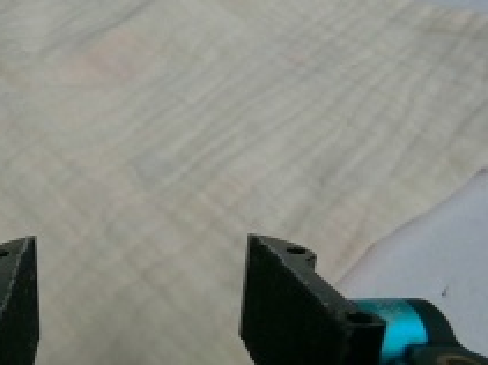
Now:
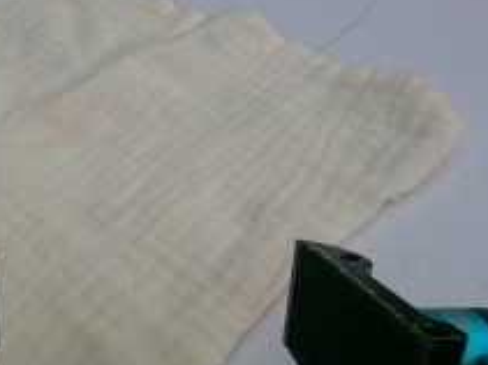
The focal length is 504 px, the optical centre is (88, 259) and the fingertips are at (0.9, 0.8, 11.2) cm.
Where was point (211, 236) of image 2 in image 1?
[273, 199]
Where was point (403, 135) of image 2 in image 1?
out of view
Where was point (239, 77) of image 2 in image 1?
[310, 18]
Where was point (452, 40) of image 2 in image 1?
out of view
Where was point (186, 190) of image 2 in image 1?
[245, 145]
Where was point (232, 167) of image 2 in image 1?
[299, 121]
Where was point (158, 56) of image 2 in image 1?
out of view
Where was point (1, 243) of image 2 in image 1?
[36, 194]
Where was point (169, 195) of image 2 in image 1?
[226, 150]
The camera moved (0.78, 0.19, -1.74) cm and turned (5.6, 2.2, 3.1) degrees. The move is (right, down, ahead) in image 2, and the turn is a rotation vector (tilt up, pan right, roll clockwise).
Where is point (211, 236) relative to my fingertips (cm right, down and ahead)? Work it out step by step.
In image 1: (273, 199)
Lens distortion: small
Corrected for the turn = (273, 199) rotated by (-5.6, -2.2, -3.1) degrees = (248, 240)
Disparity in x = 248 − 211 = 37 px
Pixels from centre = 248 − 88 = 160 px
Depth = (focal length × move right − pixels from centre × move ahead) ÷ disparity = (504 × 0.78 − 160 × (-1.74)) ÷ 37 = (393.12 − (-278.4)) ÷ 37 = 671.52 ÷ 37 = 18.1 cm
Right of the camera = (x − centre x) × depth ÷ focal length = (211 − 88) × 18.1 ÷ 504 = 4.4 cm
Down from the camera = (y − centre y) × depth ÷ focal length = (236 − 259) × 18.1 ÷ 504 = -0.8 cm
From the fingertips = (right, down, depth) − fingertips = (4.4, -0.8, 18.1) − (0.9, 0.8, 11.2) = (3.5, -1.6, 6.9) cm
Would the fingertips close on that exact spot? no
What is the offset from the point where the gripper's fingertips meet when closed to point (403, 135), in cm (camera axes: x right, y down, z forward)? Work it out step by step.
In image 1: out of view, so can't triangulate
Depth by eye ≈ 20.0 cm
Right of the camera ≈ 12.7 cm
Down from the camera ≈ -5.0 cm
From the fingertips = (right, down, depth) − fingertips = (12.7, -5.0, 20.0) − (0.9, 0.8, 11.2) = (11.8, -5.8, 8.8) cm
Would the fingertips close on that exact spot? no
